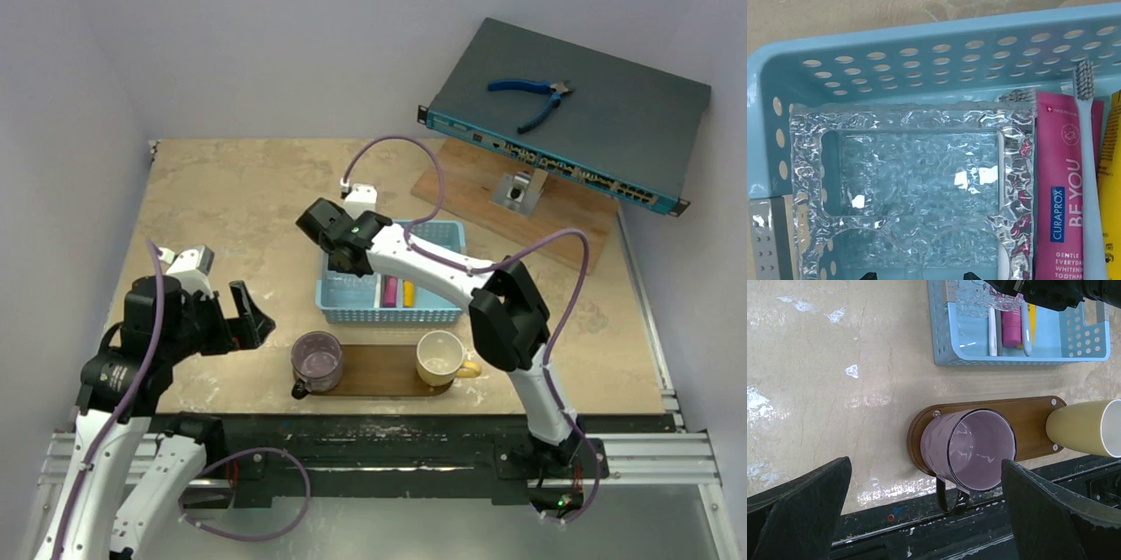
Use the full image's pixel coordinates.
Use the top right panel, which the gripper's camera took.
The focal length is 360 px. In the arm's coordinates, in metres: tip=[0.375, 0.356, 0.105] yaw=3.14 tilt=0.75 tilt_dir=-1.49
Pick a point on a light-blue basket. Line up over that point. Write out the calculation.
Light-blue basket: at (982, 49)
Going straight down, the gripper lands at: (930, 250)
Error right in the image ≈ 0.028 m
Error up in the image ≈ 0.103 m
Image right, in the arm's axes = (cos(yaw), sin(yaw)) = (cos(3.14), sin(3.14)) = (-1.000, 0.002)
Image up, in the arm's axes = (-sin(yaw), cos(yaw)) = (-0.002, -1.000)
Move = error right * image right + error up * image up = 0.028 * (-1.000, 0.002) + 0.103 * (-0.002, -1.000) = (-0.028, -0.103) m
New position = tip + move = (0.375, 0.356) + (-0.028, -0.103) = (0.347, 0.253) m
Distance to move = sqrt((-0.028)^2 + (-0.103)^2) = 0.107 m
Lined up before moving (within 0.02 m)? 0.107 >= 0.02, so no
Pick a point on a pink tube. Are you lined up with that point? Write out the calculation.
Pink tube: at (1061, 211)
Going straight down, the gripper lands at: (930, 250)
Error right in the image ≈ 0.076 m
Error up in the image ≈ 0.025 m
Image right, in the arm's axes = (cos(yaw), sin(yaw)) = (cos(3.14), sin(3.14)) = (-1.000, 0.002)
Image up, in the arm's axes = (-sin(yaw), cos(yaw)) = (-0.002, -1.000)
Move = error right * image right + error up * image up = 0.076 * (-1.000, 0.002) + 0.025 * (-0.002, -1.000) = (-0.076, -0.025) m
New position = tip + move = (0.375, 0.356) + (-0.076, -0.025) = (0.299, 0.331) m
Distance to move = sqrt((-0.076)^2 + (-0.025)^2) = 0.080 m
Lined up (within 0.02 m)? 0.080 >= 0.02, so no
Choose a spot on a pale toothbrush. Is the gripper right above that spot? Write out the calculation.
Pale toothbrush: at (1089, 195)
Going straight down, the gripper lands at: (930, 250)
Error right in the image ≈ 0.091 m
Error up in the image ≈ 0.034 m
Image right, in the arm's axes = (cos(yaw), sin(yaw)) = (cos(3.14), sin(3.14)) = (-1.000, 0.002)
Image up, in the arm's axes = (-sin(yaw), cos(yaw)) = (-0.002, -1.000)
Move = error right * image right + error up * image up = 0.091 * (-1.000, 0.002) + 0.034 * (-0.002, -1.000) = (-0.091, -0.034) m
New position = tip + move = (0.375, 0.356) + (-0.091, -0.034) = (0.284, 0.322) m
Distance to move = sqrt((-0.091)^2 + (-0.034)^2) = 0.097 m
Lined up (within 0.02 m)? 0.097 >= 0.02, so no
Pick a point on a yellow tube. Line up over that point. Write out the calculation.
Yellow tube: at (1118, 211)
Going straight down, the gripper lands at: (930, 250)
Error right in the image ≈ 0.105 m
Error up in the image ≈ 0.025 m
Image right, in the arm's axes = (cos(yaw), sin(yaw)) = (cos(3.14), sin(3.14)) = (-1.000, 0.002)
Image up, in the arm's axes = (-sin(yaw), cos(yaw)) = (-0.002, -1.000)
Move = error right * image right + error up * image up = 0.105 * (-1.000, 0.002) + 0.025 * (-0.002, -1.000) = (-0.105, -0.025) m
New position = tip + move = (0.375, 0.356) + (-0.105, -0.025) = (0.270, 0.331) m
Distance to move = sqrt((-0.105)^2 + (-0.025)^2) = 0.108 m
Lined up before moving (within 0.02 m)? 0.108 >= 0.02, so no
